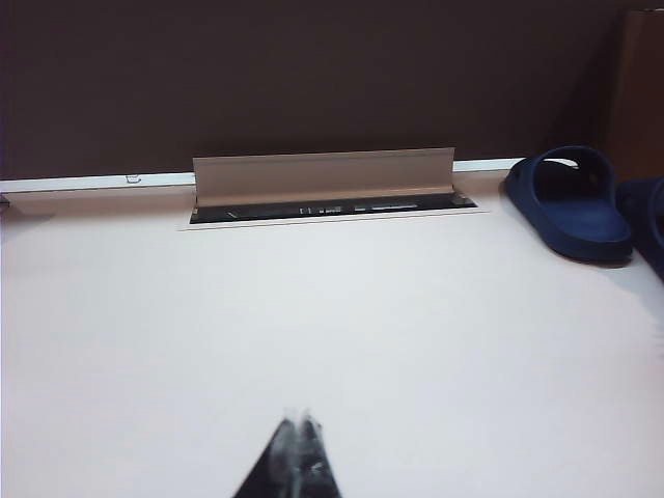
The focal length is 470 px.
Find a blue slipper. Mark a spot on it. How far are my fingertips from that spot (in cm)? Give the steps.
Where the fingertips would meet: pixel (298, 438), depth ≈ 11.1 cm
Blue slipper: pixel (565, 201), depth ≈ 55.5 cm
Forward = object depth − fingertip depth = 55.5 − 11.1 = 44.4 cm
Right of the fingertips ≈ 27.5 cm
Down from the fingertips ≈ -9.9 cm
Total distance = √(forward² + right² + down²) = √(44.4² + 27.5² + (-9.9)²) = 53.2 cm
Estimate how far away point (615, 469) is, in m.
0.275
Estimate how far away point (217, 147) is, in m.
0.668
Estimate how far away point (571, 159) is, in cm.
58.5
